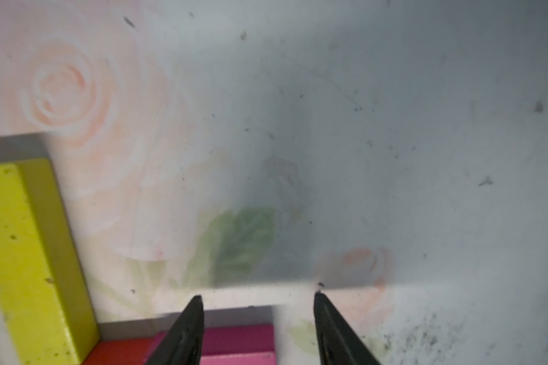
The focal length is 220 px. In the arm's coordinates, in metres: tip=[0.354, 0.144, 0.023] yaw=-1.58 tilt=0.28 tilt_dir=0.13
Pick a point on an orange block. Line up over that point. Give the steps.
Orange block: at (122, 352)
Spot straight below the gripper: (253, 285)
Gap right in the image ~ -0.064 m
Gap up in the image ~ -0.031 m
Image right, in the arm's axes = (cos(yaw), sin(yaw)) = (cos(-1.58), sin(-1.58)) = (-0.009, -1.000)
Image up, in the arm's axes = (-sin(yaw), cos(yaw)) = (1.000, -0.009)
Move = gap right * image right + gap up * image up = -0.064 * (-0.009, -1.000) + (-0.031) * (1.000, -0.009) = (-0.030, 0.064) m
Goal = tip + move = (0.354, 0.144) + (-0.030, 0.064) = (0.324, 0.208) m
Length of the move = sqrt((-0.030)**2 + 0.064**2) = 0.071 m
Lined up already (within 0.02 m)? 0.071 >= 0.02, so no
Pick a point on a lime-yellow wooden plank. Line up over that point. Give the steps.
Lime-yellow wooden plank: at (9, 201)
Spot straight below the gripper: (253, 285)
Gap right in the image ~ -0.096 m
Gap up in the image ~ 0.043 m
Image right, in the arm's axes = (cos(yaw), sin(yaw)) = (cos(-1.58), sin(-1.58)) = (-0.009, -1.000)
Image up, in the arm's axes = (-sin(yaw), cos(yaw)) = (1.000, -0.009)
Move = gap right * image right + gap up * image up = -0.096 * (-0.009, -1.000) + 0.043 * (1.000, -0.009) = (0.044, 0.096) m
Goal = tip + move = (0.354, 0.144) + (0.044, 0.096) = (0.398, 0.240) m
Length of the move = sqrt(0.044**2 + 0.096**2) = 0.106 m
Lined up already (within 0.02 m)? 0.106 >= 0.02, so no
